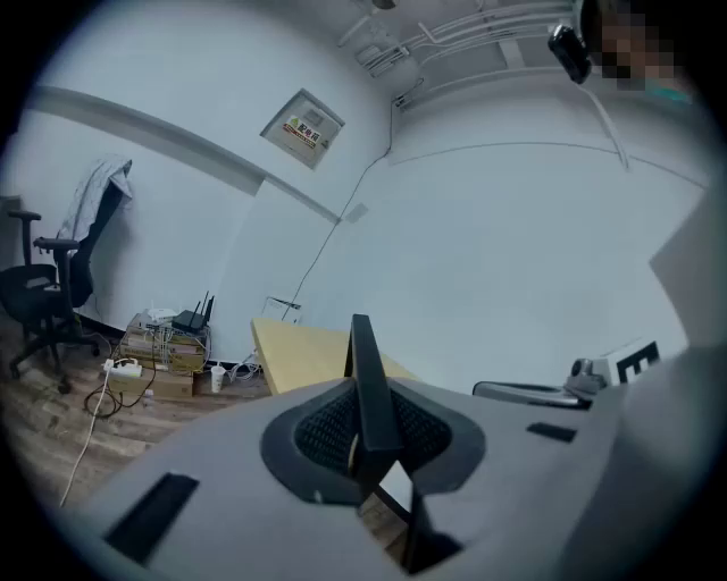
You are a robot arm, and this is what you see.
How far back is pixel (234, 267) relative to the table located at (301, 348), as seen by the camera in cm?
by 40.7 centimetres

